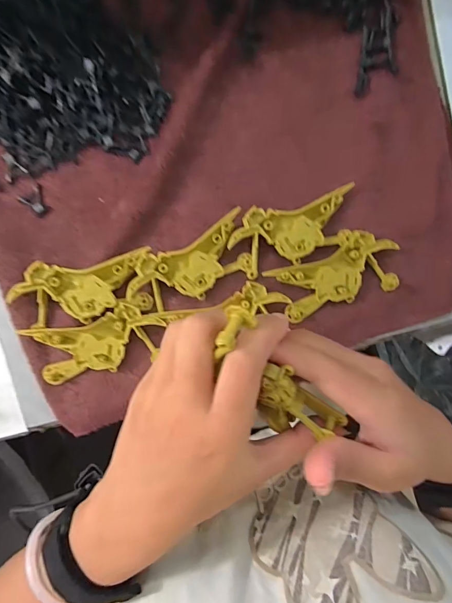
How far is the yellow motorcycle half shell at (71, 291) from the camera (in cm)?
26.6
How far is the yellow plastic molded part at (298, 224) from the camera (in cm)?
27.6
